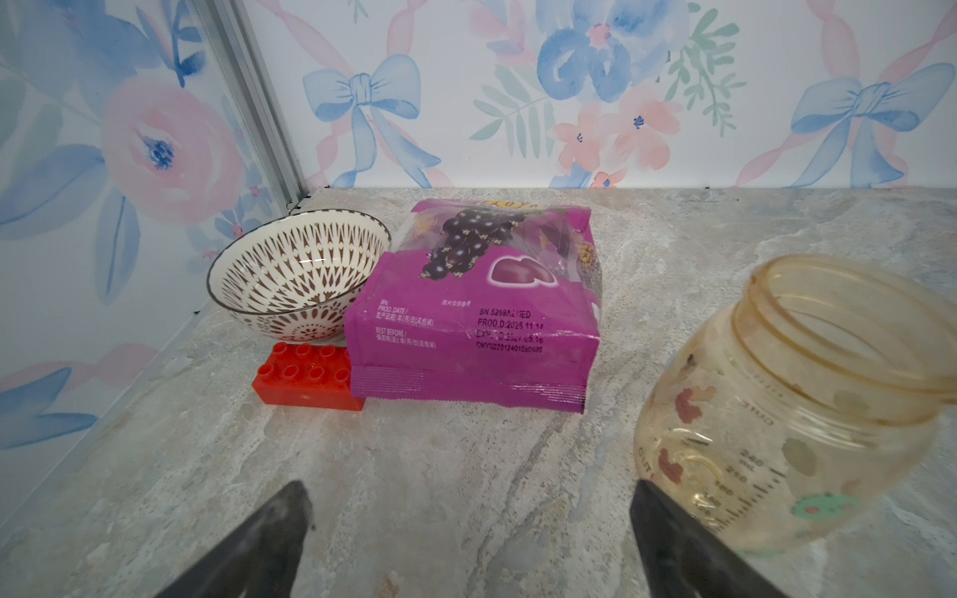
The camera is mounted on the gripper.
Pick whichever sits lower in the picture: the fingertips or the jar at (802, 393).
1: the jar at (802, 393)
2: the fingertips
2

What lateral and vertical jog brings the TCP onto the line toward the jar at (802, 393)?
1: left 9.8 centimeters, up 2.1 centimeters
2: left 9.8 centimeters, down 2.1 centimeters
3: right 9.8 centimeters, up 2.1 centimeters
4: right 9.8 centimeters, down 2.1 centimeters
3

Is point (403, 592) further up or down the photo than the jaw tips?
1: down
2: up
1

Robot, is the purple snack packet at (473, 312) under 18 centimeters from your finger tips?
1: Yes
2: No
1

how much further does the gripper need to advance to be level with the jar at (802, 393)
1.5 centimeters

